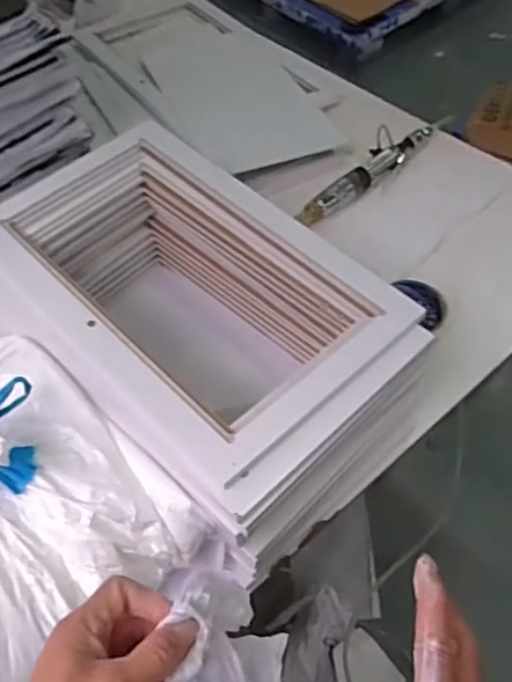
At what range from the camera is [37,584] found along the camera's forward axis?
1.768 ft

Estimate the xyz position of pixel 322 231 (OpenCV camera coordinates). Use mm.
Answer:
(88, -146, 878)

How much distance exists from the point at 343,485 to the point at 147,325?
35.6 centimetres

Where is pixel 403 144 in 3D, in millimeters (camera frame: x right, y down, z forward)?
(213, -283, 961)

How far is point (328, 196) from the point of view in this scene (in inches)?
35.30

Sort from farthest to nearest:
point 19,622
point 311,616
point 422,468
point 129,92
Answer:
point 422,468 → point 311,616 → point 129,92 → point 19,622

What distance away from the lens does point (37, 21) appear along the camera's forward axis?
2.529 feet

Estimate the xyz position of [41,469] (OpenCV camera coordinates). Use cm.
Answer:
(-20.0, 12.0, 59.1)

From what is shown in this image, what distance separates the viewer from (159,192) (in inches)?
30.78

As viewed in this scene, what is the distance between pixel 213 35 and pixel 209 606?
100.8 centimetres

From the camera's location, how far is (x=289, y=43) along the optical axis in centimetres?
264.3

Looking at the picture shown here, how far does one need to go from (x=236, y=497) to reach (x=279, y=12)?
8.384ft

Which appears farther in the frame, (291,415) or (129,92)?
(129,92)

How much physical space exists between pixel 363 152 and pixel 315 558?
938mm

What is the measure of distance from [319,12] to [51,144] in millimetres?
2023

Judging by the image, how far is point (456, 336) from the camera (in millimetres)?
802

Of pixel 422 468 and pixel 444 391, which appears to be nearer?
pixel 444 391

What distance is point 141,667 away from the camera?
35.2 cm

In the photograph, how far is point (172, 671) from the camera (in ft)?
1.227

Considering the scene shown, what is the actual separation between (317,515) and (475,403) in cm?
106.3

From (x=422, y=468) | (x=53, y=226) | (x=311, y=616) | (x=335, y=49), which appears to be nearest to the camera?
(x=53, y=226)

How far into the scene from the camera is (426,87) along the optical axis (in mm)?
2640

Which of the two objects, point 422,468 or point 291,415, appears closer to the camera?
point 291,415
